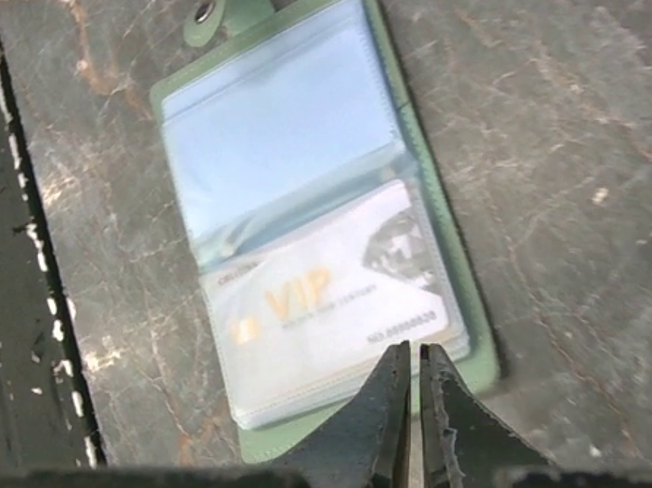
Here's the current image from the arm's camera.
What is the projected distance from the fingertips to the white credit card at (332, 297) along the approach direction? roughly 2.0 in
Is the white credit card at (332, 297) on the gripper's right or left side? left
